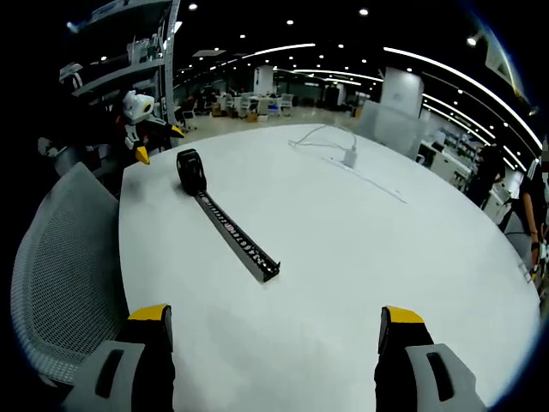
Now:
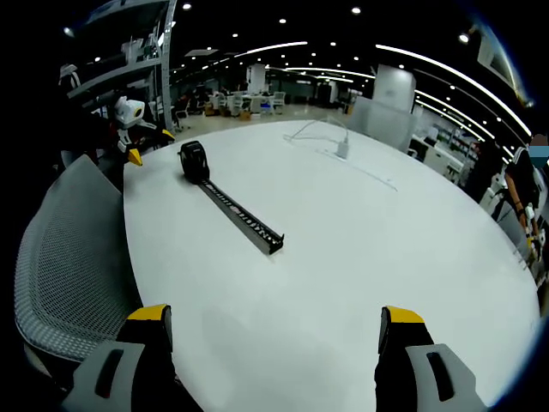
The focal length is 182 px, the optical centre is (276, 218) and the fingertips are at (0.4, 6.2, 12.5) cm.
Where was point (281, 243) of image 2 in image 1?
[277, 271]
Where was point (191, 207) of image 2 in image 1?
[186, 220]
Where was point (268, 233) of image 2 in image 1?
[263, 258]
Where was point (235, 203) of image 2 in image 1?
[230, 221]
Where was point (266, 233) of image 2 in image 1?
[261, 258]
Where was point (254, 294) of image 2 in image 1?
[249, 312]
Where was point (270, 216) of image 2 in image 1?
[267, 236]
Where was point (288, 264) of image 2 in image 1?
[284, 290]
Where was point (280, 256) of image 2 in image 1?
[275, 284]
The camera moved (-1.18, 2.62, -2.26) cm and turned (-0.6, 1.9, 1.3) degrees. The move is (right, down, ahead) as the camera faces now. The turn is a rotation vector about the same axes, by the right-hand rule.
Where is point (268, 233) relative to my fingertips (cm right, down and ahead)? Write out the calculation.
Same point in image 1: (263, 258)
Lens distortion: small
Corrected for the turn = (263, 258) rotated by (0.6, -1.9, -1.3) degrees = (258, 256)
Disparity in y = 256 - 233 = 23 px
Pixels from centre = 256 - 218 = 38 px
Depth = (focal length × move down - pixels from centre × move ahead) / disparity = (182 × 2.62 - 38 × (-2.26)) / 23 = (476.84 - (-85.88)) / 23 = 562.72 / 23 = 24.5 cm
Right of the camera = (x - centre x) × depth / focal length = (268 - 276) × 24.5 / 182 = -1.1 cm
Down from the camera = (y - centre y) × depth / focal length = (233 - 218) × 24.5 / 182 = 2.0 cm
Offset = (right, down, depth) - fingertips = (-1.1, 2.0, 24.5) - (0.4, 6.2, 12.5) = (-1.5, -4.2, 12.0) cm
Between the fingers? no
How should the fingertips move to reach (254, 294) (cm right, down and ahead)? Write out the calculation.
Same point in image 1: (249, 312)
Lens distortion: too large to triangulate
Depth by eye ≈ 19.1 cm
Right of the camera ≈ -2.5 cm
Down from the camera ≈ 8.6 cm
Offset = (right, down, depth) - fingertips = (-2.5, 8.6, 19.1) - (0.4, 6.2, 12.5) = (-2.9, 2.4, 6.6) cm
Between the fingers? no
